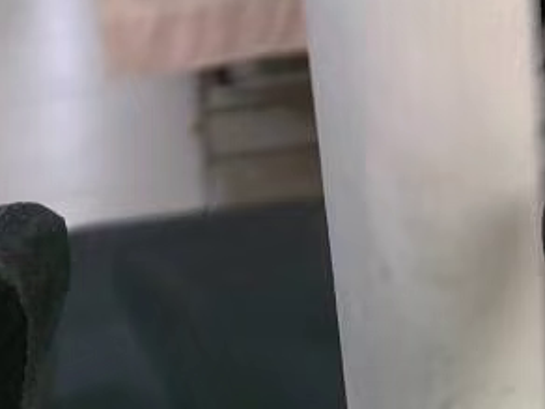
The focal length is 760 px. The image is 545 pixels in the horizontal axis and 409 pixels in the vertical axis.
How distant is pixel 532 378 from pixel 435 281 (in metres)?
0.023

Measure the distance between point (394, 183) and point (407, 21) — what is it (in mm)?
22

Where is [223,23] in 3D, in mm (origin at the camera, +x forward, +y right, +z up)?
(1028, -69, 252)

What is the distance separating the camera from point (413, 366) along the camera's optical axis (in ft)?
0.370

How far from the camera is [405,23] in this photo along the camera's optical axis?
9.7 cm

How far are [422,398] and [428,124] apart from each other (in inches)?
1.63

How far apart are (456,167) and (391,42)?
0.019m

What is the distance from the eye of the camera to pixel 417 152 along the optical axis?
101 millimetres

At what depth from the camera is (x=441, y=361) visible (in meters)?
0.111

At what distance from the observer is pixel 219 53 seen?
3.437 ft

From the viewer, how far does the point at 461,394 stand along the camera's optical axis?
0.112 metres

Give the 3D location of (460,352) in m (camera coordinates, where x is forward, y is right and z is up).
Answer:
(0.110, 0.026, -0.021)

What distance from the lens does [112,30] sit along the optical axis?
100.6cm

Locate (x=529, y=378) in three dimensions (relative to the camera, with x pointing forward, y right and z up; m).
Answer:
(0.114, 0.038, -0.025)

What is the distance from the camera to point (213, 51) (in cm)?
104.5

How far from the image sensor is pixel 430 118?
100mm

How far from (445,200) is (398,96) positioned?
0.61 inches
